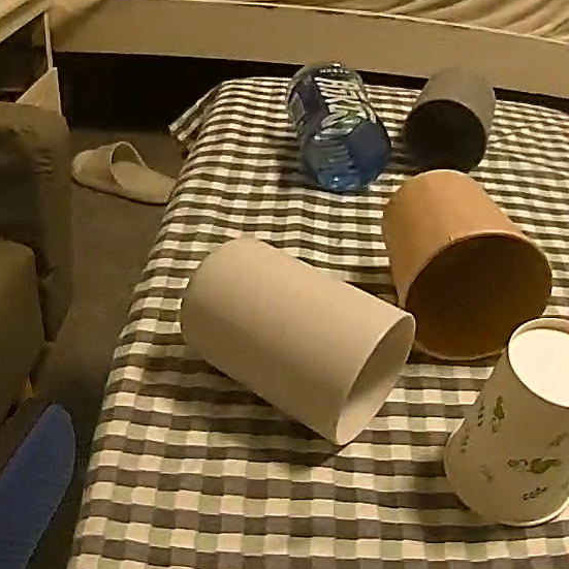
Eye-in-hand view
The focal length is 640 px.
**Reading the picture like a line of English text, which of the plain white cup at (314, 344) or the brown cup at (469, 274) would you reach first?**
the plain white cup

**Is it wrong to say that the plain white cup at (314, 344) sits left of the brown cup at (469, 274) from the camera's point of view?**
no

